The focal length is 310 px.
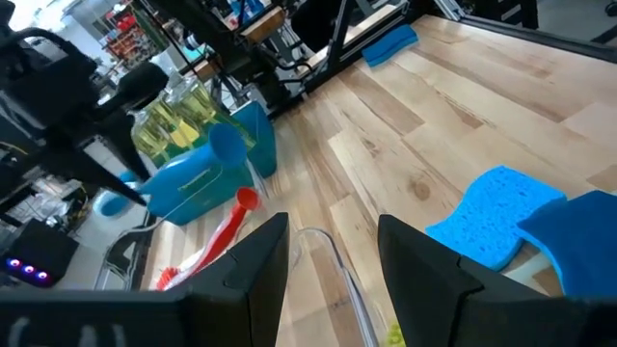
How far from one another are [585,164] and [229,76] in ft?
1.903

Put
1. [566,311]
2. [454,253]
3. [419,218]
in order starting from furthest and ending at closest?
[419,218] → [454,253] → [566,311]

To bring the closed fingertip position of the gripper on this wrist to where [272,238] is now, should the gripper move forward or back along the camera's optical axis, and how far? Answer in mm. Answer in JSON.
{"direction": "back", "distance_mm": 27}

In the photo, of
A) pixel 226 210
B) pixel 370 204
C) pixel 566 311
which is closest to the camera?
pixel 566 311

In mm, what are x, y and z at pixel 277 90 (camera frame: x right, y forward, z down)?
(-76, 703, -195)

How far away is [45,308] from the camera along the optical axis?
0.113 ft

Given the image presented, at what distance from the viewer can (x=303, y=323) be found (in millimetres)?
332

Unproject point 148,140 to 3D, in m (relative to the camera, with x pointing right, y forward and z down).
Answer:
(-0.278, 0.533, -0.063)

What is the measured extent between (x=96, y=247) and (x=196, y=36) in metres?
3.377

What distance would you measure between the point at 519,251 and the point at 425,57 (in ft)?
1.331

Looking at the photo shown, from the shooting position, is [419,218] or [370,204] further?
[370,204]

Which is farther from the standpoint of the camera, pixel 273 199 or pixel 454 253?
pixel 273 199

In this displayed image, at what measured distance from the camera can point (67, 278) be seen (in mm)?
3018

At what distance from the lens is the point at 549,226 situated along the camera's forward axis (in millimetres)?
242

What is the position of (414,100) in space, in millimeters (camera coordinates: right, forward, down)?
(163, 492, -120)

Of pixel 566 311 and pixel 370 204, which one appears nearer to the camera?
pixel 566 311

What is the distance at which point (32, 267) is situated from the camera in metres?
2.947

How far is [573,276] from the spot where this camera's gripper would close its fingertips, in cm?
20.1

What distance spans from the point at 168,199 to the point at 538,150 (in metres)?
0.566

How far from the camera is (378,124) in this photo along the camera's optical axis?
0.498 m

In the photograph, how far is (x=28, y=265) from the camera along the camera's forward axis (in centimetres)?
293.2

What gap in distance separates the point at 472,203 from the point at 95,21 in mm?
5421

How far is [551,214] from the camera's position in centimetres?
24.7

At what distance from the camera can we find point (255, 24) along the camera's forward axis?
1.585 metres

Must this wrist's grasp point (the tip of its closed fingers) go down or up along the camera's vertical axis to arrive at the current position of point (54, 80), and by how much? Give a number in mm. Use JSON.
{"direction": "up", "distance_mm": 95}

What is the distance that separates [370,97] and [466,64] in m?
0.160

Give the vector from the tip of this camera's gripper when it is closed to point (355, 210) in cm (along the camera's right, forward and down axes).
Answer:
(4.7, 29.2, 2.4)
